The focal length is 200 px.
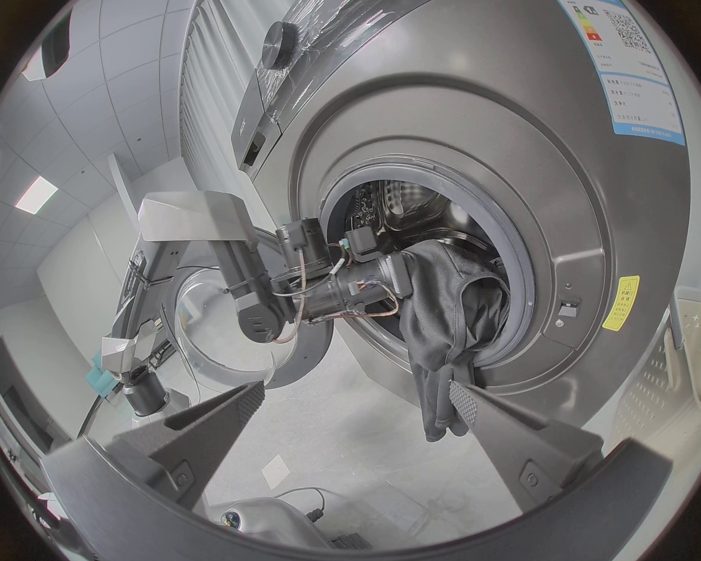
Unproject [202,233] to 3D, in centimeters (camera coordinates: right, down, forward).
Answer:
(-16.5, -5.3, 18.7)

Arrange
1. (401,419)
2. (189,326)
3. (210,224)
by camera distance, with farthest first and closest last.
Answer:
(401,419)
(189,326)
(210,224)

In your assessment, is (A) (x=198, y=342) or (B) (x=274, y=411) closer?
(A) (x=198, y=342)

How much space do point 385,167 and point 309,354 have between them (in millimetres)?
422

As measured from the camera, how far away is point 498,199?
12.2 cm

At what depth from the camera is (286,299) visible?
0.239m

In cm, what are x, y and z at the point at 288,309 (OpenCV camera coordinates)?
(-7.8, 3.6, 24.0)

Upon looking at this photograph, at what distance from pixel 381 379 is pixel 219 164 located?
90.62 inches

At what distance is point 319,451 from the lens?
0.497 meters

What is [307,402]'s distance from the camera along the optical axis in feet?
2.257

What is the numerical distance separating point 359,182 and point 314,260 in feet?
0.332

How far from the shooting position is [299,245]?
0.218 meters

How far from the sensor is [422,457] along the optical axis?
381 mm

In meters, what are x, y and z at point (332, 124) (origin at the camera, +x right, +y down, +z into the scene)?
(-0.020, -0.165, 0.175)

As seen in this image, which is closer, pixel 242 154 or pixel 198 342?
pixel 242 154

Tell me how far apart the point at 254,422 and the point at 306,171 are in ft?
3.100

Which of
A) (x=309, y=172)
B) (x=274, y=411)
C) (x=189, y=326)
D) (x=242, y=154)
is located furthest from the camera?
(x=274, y=411)

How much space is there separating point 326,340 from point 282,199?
31.6cm

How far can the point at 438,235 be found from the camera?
479 millimetres

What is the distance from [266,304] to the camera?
0.716ft

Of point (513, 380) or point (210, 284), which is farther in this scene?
point (210, 284)

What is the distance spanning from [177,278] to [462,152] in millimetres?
513

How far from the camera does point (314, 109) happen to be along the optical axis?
16.8 cm
